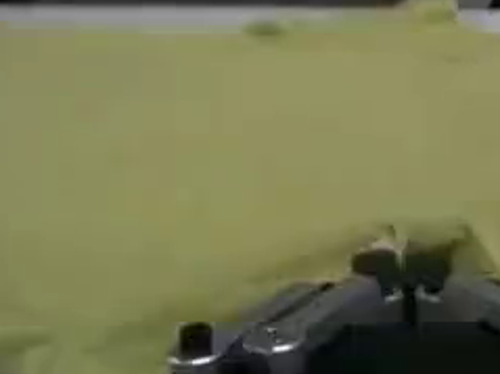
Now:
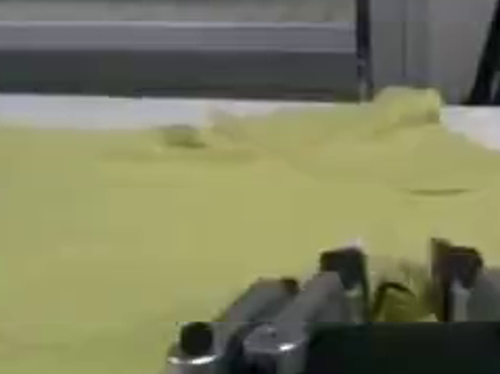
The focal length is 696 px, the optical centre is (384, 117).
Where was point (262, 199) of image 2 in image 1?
[329, 66]
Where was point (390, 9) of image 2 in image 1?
out of view
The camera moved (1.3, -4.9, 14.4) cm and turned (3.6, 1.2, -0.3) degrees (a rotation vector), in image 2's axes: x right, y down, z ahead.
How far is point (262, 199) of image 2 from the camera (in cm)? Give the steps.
Same point in image 1: (329, 66)
Lens distortion: small
Corrected for the turn = (329, 66) rotated by (-3.6, -1.2, 0.3) degrees = (315, 109)
Parallax in y = 109 - 199 = -90 px
Pixels from centre = 109 - 117 = -8 px
Depth = (focal length * move down - pixels from centre * move ahead) / parallax = (696 * (-4.9) - (-8) * 14.4) / (-90) = (-3410.4 - (-115.2)) / (-90) = -3295.2 / (-90) = 36.6 cm
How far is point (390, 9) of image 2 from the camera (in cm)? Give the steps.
Same point in image 1: out of view, so can't triangulate
Depth by eye: about 133.8 cm
